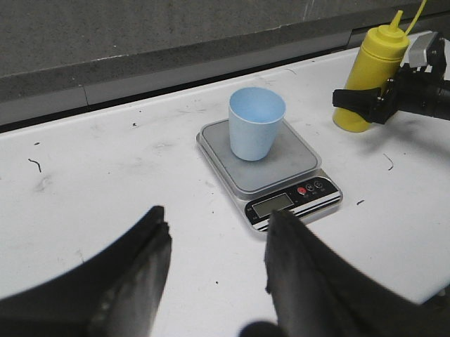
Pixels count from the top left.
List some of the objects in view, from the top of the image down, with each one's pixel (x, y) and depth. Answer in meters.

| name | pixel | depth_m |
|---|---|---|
| light blue cup | [256, 114] | 0.484 |
| digital kitchen scale | [291, 177] | 0.476 |

